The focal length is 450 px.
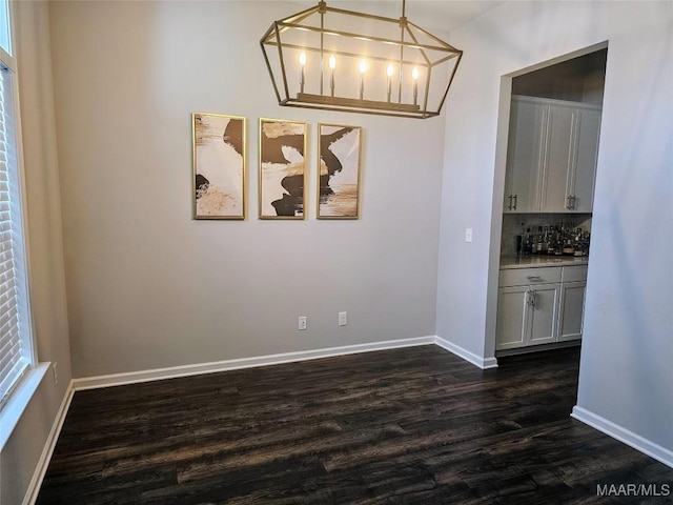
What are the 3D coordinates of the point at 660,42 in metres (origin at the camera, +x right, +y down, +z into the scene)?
(1.79, -1.16, 2.47)

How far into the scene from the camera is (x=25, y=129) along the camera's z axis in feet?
7.72

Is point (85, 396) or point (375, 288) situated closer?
point (85, 396)

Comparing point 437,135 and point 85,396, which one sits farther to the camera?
point 437,135

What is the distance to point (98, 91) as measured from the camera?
10.3 feet

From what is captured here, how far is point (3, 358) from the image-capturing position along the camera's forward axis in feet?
6.71

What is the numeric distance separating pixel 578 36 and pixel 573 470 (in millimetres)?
2663

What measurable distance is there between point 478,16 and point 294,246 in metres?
2.48

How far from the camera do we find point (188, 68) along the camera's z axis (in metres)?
3.34

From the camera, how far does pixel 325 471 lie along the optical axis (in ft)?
7.89

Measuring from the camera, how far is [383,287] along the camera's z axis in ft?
13.9

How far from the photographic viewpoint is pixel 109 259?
331 cm

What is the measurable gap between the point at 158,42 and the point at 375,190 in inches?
81.9

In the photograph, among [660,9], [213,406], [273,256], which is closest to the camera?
[660,9]

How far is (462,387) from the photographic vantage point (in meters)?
3.48

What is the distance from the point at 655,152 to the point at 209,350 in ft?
11.0

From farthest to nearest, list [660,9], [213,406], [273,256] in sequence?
[273,256], [213,406], [660,9]

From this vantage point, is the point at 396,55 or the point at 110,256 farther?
the point at 396,55

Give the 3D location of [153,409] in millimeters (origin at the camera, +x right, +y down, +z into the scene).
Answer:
(-1246, 1068, 3039)

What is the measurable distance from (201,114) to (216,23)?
0.69 meters

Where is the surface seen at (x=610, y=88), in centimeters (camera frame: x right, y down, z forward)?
(167, -100, 273)

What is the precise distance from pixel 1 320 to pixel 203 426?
1323mm

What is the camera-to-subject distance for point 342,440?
2.71 m
